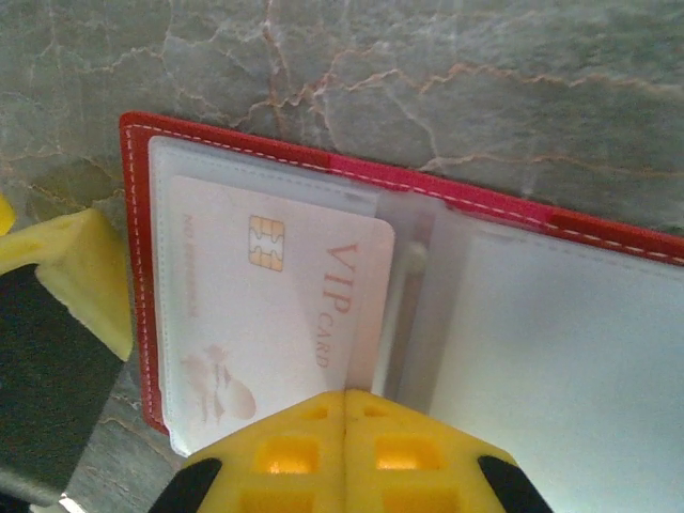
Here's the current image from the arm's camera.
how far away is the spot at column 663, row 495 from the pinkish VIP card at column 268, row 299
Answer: Measured point to point, the pinkish VIP card at column 268, row 299 and the spot at column 663, row 495 are 0.088 m apart.
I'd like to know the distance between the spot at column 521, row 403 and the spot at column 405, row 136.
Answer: The vector from the spot at column 521, row 403 to the spot at column 405, row 136 has a length of 0.058 m.
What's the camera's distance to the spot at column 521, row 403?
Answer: From where the picture was taken, the spot at column 521, row 403 is about 0.084 m away.
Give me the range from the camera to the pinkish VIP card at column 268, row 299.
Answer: Looking through the camera, the pinkish VIP card at column 268, row 299 is about 0.099 m away.
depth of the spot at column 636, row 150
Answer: The spot at column 636, row 150 is at a depth of 0.064 m.
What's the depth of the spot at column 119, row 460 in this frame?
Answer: The distance from the camera to the spot at column 119, row 460 is 0.178 m.
